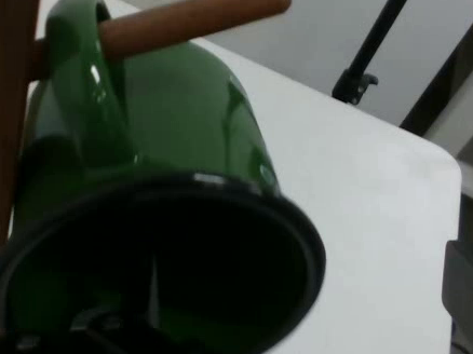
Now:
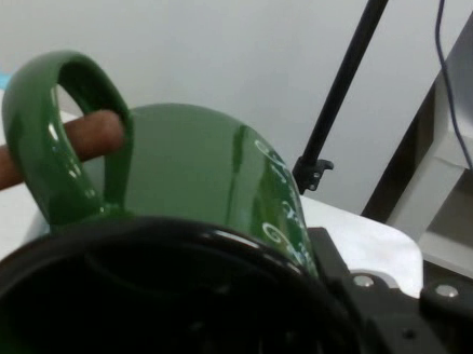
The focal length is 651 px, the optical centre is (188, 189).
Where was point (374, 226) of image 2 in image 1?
[417, 141]
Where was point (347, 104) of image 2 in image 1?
[395, 21]
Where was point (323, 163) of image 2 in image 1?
[368, 78]
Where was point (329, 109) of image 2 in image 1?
[384, 22]
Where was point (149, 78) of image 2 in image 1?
out of view
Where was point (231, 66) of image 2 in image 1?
out of view
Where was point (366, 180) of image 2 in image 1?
[402, 103]
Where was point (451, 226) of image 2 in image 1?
out of view
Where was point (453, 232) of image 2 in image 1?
out of view
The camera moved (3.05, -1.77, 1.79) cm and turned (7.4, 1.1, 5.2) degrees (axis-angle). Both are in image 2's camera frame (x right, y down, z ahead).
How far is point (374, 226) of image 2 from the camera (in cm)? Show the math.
Match in image 1: (417, 141)
Lens distortion: small
With the camera's turn undone = (417, 141) rotated by (-7.4, -1.1, -5.2) degrees = (401, 205)
Shift in x = 401 - 374 = 27 px
Pixels from centre = 401 - 188 = 213 px
Depth = (focal length · move right - pixels from centre · move ahead) / shift = (651 · 3.05 - 213 · 1.79) / 27 = (1985.55 - 381.27) / 27 = 1604.28 / 27 = 59.4 cm
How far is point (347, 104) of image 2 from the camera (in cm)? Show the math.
Match in image 1: (395, 21)
Lens distortion: small
With the camera's turn undone = (395, 21) rotated by (-7.4, -1.1, -5.2) degrees = (364, 92)
Shift in x = 364 - 347 = 17 px
Pixels from centre = 364 - 188 = 176 px
Depth = (focal length · move right - pixels from centre · move ahead) / shift = (651 · 3.05 - 176 · 1.79) / 17 = (1985.55 - 315.04) / 17 = 1670.51 / 17 = 98.3 cm
